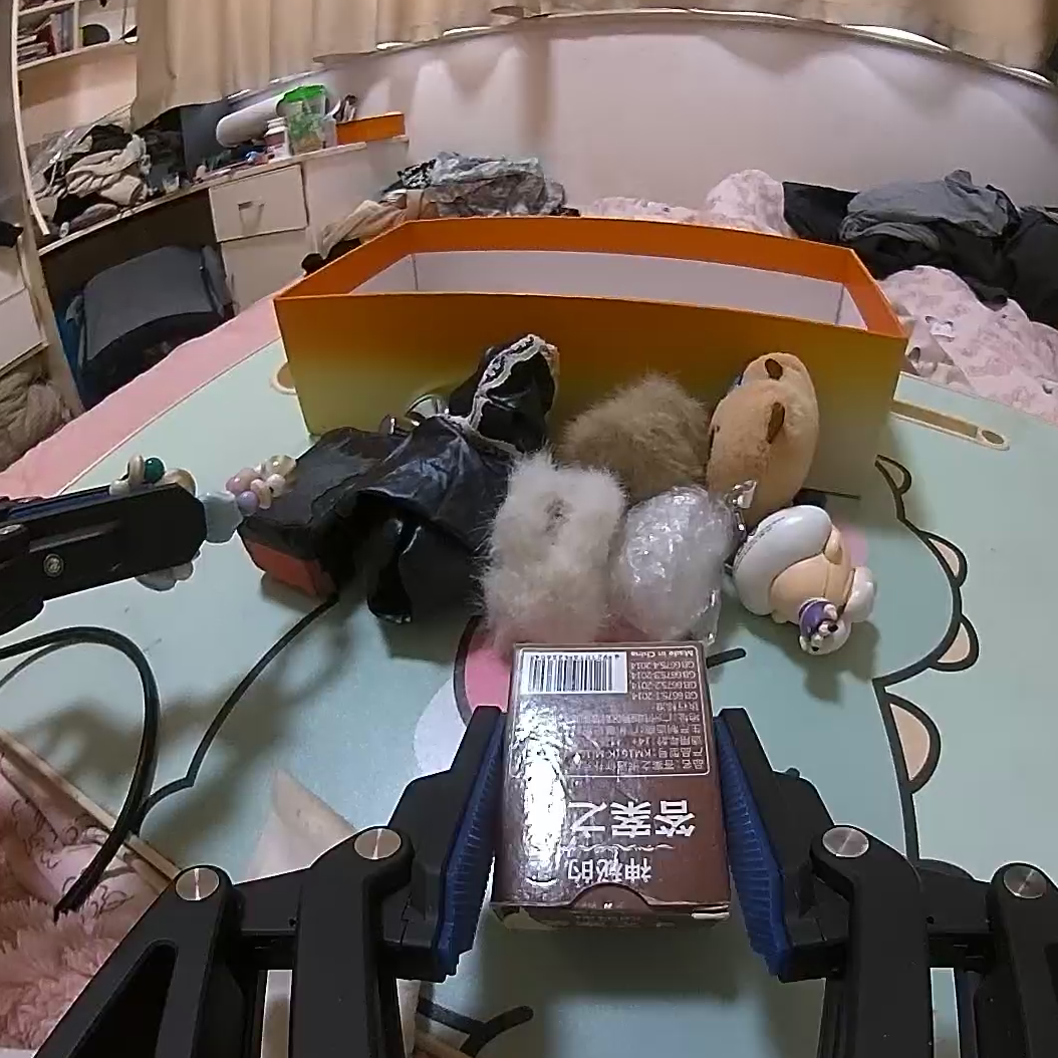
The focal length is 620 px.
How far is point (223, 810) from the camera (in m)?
0.124
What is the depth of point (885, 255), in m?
0.857
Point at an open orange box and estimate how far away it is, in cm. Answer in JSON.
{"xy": [589, 349], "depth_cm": 19.8}
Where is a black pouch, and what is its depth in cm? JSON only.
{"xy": [399, 510], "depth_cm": 15.5}
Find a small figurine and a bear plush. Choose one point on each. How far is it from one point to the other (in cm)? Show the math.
Small figurine: pixel (800, 565), depth ≈ 15.3 cm
Bear plush: pixel (760, 435), depth ≈ 15.4 cm
Offset across the image ≈ 3.5 cm
Depth offset = 15.4 − 15.3 = 0.1 cm
Straight-line distance = √(offset across the image² + depth offset²) = √(3.5² + 0.1²) = 3.5 cm
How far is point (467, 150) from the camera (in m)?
1.322
